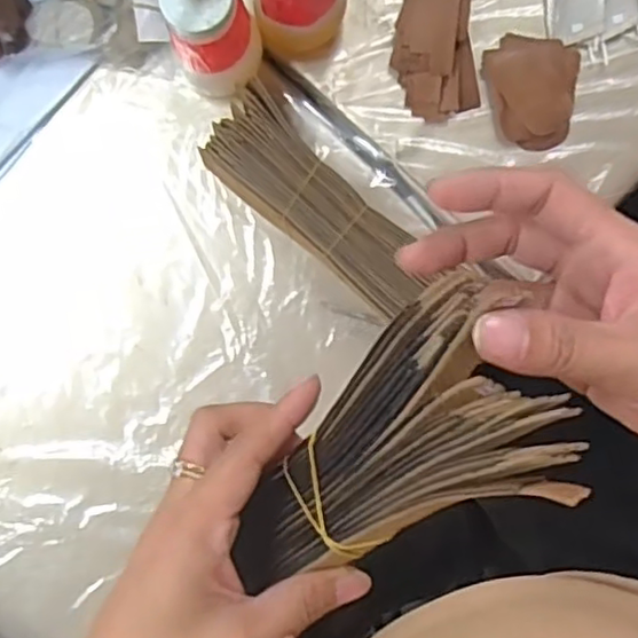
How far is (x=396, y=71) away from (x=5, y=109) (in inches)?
11.93

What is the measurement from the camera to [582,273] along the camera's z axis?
0.27 meters

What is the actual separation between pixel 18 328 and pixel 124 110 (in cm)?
19.1

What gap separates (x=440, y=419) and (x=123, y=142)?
1.315ft

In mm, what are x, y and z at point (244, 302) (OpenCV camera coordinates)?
(-59, -13, 560)

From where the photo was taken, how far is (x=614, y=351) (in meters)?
0.24

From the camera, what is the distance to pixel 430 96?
0.54m

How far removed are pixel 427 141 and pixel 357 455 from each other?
34.2 centimetres

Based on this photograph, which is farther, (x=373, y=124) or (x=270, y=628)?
(x=373, y=124)

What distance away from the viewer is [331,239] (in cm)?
52.3

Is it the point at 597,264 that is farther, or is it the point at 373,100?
the point at 373,100

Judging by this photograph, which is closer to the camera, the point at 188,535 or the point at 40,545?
the point at 188,535

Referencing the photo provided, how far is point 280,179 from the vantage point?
1.691ft

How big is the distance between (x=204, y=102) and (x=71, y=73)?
10.7 centimetres

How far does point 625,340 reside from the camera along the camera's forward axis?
0.24m

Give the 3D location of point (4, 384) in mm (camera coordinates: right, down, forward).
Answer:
(-252, 52, 560)

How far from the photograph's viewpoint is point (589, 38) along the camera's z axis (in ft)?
1.77

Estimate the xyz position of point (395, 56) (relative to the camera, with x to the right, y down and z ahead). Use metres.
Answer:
(0.056, -0.193, 0.539)

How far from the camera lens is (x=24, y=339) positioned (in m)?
0.56

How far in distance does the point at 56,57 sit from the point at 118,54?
0.185 ft

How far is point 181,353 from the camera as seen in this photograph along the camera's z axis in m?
0.56
